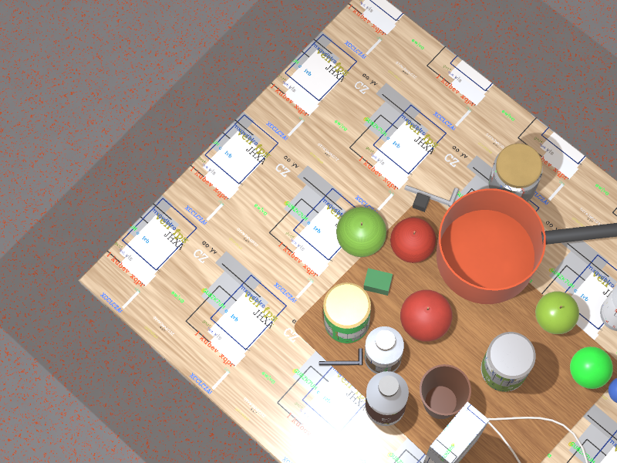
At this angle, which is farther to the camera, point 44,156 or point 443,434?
point 44,156

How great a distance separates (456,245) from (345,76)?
0.358 meters

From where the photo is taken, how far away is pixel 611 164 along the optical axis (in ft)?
9.673

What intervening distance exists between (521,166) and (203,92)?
104.9 cm

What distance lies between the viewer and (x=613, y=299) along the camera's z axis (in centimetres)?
209.3

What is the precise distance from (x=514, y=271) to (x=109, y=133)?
3.742 feet

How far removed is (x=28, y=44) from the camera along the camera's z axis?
10.076 ft

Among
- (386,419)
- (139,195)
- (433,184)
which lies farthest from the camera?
(139,195)

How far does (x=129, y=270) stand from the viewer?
2242mm

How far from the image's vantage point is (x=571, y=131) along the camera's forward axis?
2974 millimetres

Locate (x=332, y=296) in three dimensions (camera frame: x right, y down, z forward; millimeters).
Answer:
(37, 102, 2104)

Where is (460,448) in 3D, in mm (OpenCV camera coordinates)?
(220, 314, 1949)

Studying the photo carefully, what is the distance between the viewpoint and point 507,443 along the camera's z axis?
7.003 ft

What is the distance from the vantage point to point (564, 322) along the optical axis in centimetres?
213.7

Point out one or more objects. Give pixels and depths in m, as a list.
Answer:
- pot (498, 245): 2.233 m
- ball (591, 367): 2.105 m

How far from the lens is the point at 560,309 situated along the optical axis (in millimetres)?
2136

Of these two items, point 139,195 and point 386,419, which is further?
point 139,195

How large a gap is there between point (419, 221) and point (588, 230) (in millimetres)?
270
